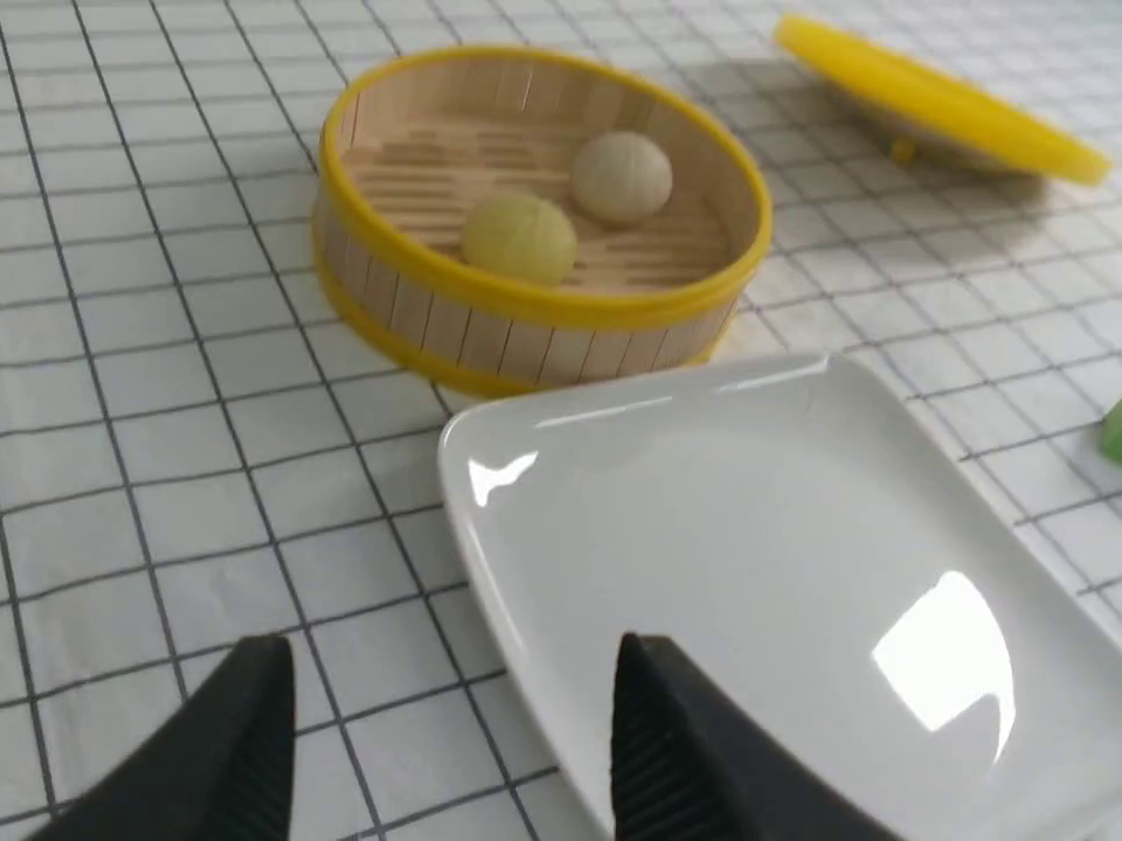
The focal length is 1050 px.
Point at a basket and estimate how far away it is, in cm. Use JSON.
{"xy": [533, 306], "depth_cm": 44.8}
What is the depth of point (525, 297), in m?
0.446
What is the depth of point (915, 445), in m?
0.501
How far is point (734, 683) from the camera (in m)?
0.407
